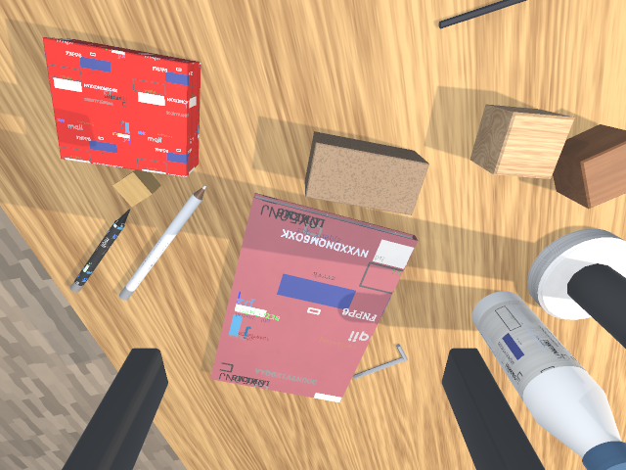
Which is further into the scene, the book at column 306, row 299 or the block at column 137, row 186?
A. the block
B. the book
B

Checking: how far is the bottle at column 551, row 381 from my camera right now?
A. 65 mm
B. 130 mm
C. 522 mm
D. 260 mm
D

Please tell me the depth of the pen at column 162, row 243 as seen from the camera.
A. 471 mm
B. 305 mm
C. 728 mm
B

What's the distance from my viewpoint to the cube at column 520, row 141?
A. 241 mm
B. 140 mm
A

Which has the lower depth value, the box at column 364, row 173 or pixel column 439, row 225?
A. the box at column 364, row 173
B. pixel column 439, row 225
A

Estimate how far the book at column 306, row 299 lies from the box at column 364, row 173 in the physical scene.
A. 248 mm
B. 138 mm
B

How far is pixel column 363, row 305 from where the picture was taken?
A. 338 mm
B. 208 mm
C. 127 mm
A

